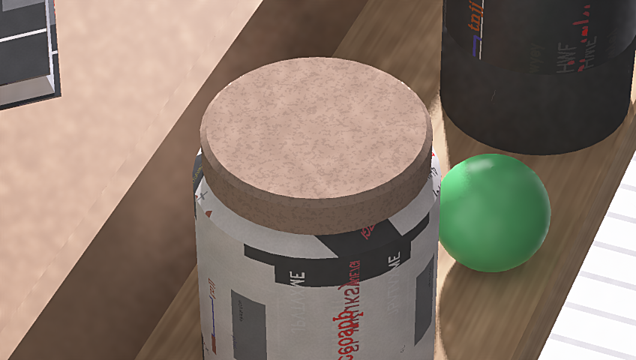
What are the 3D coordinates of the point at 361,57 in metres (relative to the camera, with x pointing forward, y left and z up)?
(0.913, -0.018, 0.050)

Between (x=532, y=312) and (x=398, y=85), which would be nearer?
(x=398, y=85)

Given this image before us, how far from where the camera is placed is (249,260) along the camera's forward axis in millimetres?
694

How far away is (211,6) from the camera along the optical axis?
93.5 cm

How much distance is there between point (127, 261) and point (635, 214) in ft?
3.538

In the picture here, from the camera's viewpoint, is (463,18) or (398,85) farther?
(463,18)

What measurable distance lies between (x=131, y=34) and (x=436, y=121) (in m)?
0.135

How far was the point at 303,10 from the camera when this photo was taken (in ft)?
2.836

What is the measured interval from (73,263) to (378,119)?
10.7cm

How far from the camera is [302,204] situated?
0.676m

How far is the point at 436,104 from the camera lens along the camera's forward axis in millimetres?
890

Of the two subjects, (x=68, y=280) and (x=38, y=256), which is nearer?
(x=68, y=280)

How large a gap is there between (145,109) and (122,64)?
0.102 ft

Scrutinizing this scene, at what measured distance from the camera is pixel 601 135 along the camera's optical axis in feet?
2.856

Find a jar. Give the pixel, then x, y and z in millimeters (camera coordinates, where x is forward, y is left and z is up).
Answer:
(317, 216), at (678, 0, -11)

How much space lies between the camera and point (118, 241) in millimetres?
742

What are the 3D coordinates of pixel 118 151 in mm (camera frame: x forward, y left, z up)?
(865, 77, 11)

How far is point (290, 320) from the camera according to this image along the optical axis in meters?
0.704
